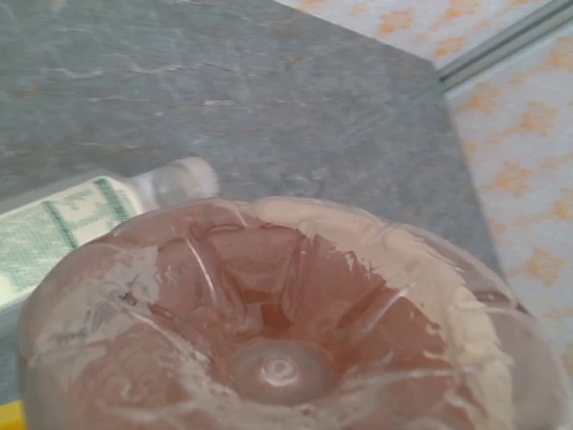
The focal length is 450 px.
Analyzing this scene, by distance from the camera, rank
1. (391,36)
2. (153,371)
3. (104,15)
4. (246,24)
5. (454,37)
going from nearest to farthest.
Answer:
(153,371), (104,15), (246,24), (391,36), (454,37)

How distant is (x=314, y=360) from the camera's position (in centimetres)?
8.2

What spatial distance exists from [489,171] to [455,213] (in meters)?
0.162

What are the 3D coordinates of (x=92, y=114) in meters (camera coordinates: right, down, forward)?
(-0.142, -0.074, 0.326)

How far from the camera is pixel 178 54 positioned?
1.308ft

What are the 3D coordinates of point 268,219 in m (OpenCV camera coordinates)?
(-0.004, 0.001, 0.087)

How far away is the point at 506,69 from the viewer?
734 mm

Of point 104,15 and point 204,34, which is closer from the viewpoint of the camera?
point 104,15

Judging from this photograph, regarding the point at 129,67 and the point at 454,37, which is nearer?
the point at 129,67

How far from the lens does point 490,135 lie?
751mm

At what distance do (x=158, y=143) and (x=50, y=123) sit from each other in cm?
8.1

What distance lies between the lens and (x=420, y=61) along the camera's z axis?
72.0 centimetres

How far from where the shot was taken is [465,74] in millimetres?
760

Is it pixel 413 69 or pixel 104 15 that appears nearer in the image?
pixel 104 15

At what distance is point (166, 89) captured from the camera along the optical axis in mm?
378

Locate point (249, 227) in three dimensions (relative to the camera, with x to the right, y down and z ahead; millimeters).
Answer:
(-7, 2, 85)

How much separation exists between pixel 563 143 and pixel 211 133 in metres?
0.542

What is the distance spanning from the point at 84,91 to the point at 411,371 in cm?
33.0

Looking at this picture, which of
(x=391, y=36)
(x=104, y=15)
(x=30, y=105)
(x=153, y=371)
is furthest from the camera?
(x=391, y=36)

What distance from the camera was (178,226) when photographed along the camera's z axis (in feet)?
0.269

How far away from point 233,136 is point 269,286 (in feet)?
1.121

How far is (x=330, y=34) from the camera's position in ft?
1.885

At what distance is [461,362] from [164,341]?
4.4cm
